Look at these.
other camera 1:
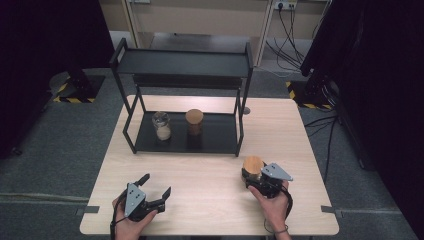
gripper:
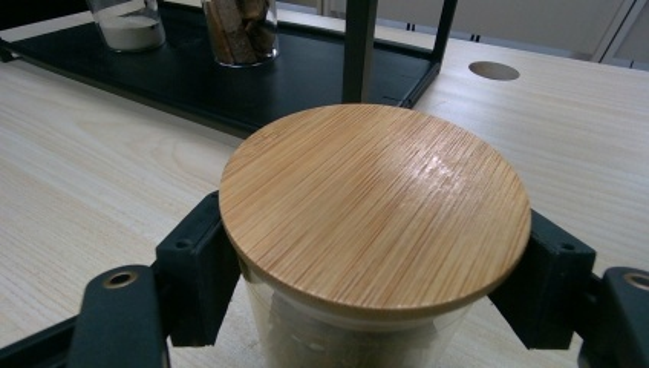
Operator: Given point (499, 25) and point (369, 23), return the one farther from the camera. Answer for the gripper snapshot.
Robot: point (499, 25)
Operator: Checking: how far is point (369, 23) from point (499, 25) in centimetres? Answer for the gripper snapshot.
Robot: 151.6
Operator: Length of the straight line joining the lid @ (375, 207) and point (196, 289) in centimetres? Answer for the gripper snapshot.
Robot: 3.7
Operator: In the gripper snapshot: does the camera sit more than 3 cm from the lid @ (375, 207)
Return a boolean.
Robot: true
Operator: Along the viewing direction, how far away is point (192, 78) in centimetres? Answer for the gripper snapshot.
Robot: 28.7
